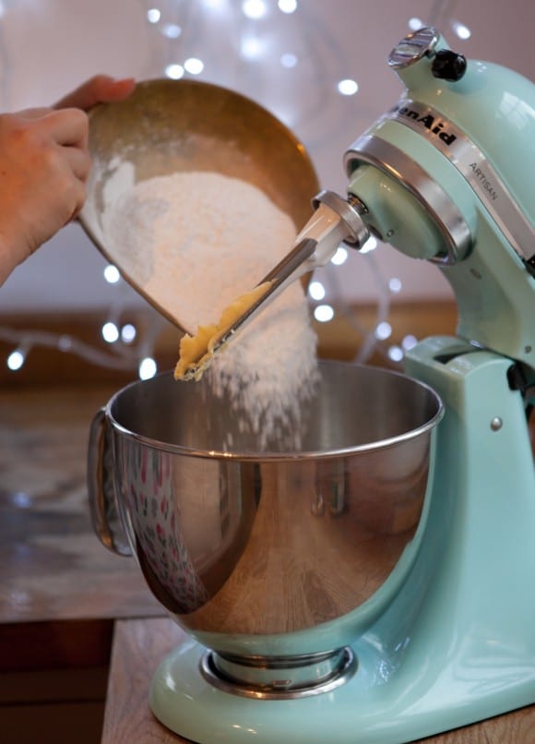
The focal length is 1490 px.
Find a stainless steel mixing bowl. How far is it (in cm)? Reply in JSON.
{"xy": [266, 506], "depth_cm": 91.0}
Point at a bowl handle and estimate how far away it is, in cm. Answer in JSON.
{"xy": [104, 487], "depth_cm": 106.5}
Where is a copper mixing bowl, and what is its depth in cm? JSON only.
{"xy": [192, 146], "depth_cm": 115.0}
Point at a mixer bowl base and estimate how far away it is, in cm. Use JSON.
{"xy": [279, 674], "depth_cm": 98.4}
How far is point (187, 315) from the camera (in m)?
1.073
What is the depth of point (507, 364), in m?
1.000
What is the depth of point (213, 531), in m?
0.925
